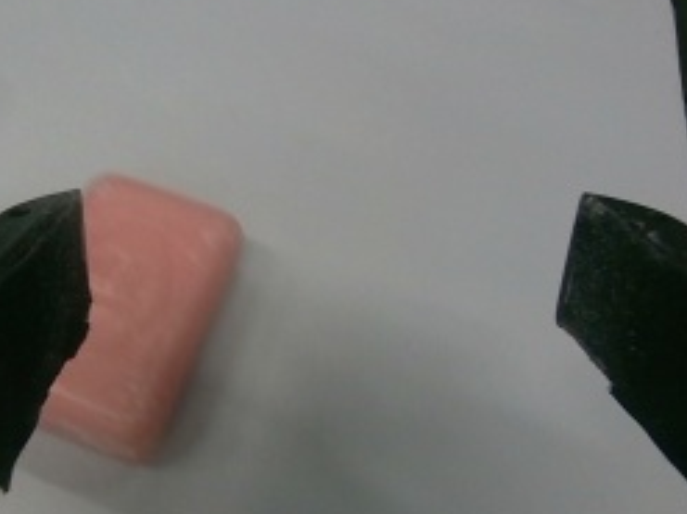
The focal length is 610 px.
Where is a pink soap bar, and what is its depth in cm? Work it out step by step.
Position in the image: (162, 240)
Endpoints: (85, 442), (171, 196)
Size in the image = √((171 − 85)² + (442 − 196)²) = 261 px
Real size ≈ 7.5 cm
Depth = focal length × real size ÷ size in the image = 610 × 7.5 ÷ 261 = 17.5 cm
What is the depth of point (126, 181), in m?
0.20
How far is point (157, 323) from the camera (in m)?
0.16
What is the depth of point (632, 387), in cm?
7.9
